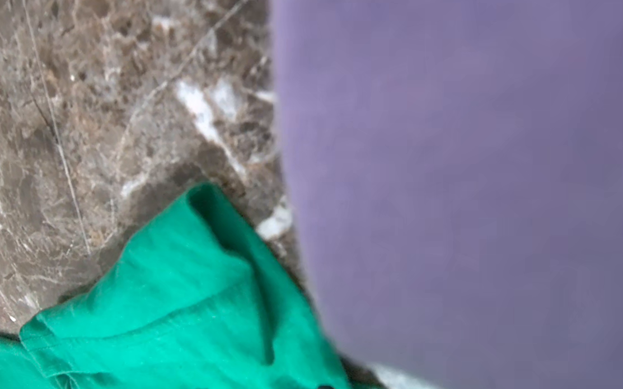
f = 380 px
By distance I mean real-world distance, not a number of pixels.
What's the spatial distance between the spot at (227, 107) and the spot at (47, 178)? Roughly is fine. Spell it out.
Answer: Ten centimetres.
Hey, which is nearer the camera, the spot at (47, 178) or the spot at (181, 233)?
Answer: The spot at (181, 233).
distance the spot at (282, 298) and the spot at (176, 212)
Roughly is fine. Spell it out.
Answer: Four centimetres.
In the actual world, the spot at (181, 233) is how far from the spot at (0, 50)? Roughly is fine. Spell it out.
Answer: Nine centimetres.
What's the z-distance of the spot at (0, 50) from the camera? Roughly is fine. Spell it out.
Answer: Eleven centimetres.
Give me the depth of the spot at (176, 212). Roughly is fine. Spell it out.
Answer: Ten centimetres.
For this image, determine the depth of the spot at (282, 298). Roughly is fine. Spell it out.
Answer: Ten centimetres.
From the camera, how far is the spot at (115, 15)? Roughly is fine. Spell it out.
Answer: Nine centimetres.
